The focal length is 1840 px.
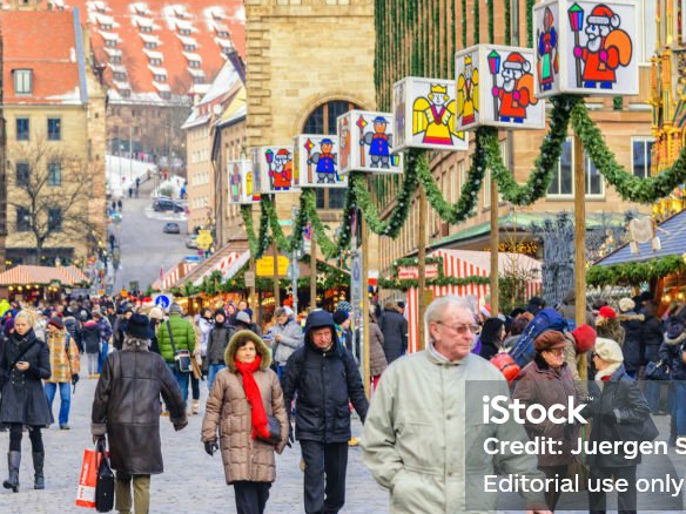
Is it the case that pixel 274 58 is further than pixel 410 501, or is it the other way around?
pixel 274 58

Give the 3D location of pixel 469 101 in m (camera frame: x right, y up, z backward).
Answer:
(1.36, 1.67, -19.82)

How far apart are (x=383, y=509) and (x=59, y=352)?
12.5 metres

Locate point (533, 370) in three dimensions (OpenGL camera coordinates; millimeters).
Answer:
(1308, -777, -12589)

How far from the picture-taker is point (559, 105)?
57.4 feet

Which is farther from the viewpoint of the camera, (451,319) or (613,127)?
(613,127)

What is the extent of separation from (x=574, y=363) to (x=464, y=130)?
18.5ft

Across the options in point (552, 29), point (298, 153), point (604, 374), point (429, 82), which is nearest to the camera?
point (604, 374)

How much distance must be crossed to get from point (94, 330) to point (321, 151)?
19083 mm

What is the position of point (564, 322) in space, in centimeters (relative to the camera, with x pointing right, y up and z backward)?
(170, -50, -1407)

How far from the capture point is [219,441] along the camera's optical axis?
14.1 metres

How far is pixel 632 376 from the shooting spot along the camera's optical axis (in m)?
22.6

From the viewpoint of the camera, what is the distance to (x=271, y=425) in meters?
13.5

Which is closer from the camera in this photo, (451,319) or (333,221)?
(451,319)

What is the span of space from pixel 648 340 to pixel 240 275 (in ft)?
94.5

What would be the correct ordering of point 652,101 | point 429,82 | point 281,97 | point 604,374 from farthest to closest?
point 281,97 > point 652,101 > point 429,82 > point 604,374

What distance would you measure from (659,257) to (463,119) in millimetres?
6604

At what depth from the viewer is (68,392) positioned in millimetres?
26979

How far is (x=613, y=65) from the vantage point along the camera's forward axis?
1683 cm

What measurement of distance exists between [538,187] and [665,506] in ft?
36.3

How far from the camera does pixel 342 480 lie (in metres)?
13.8

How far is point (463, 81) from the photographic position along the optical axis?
65.4ft

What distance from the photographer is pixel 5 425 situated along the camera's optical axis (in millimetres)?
17032
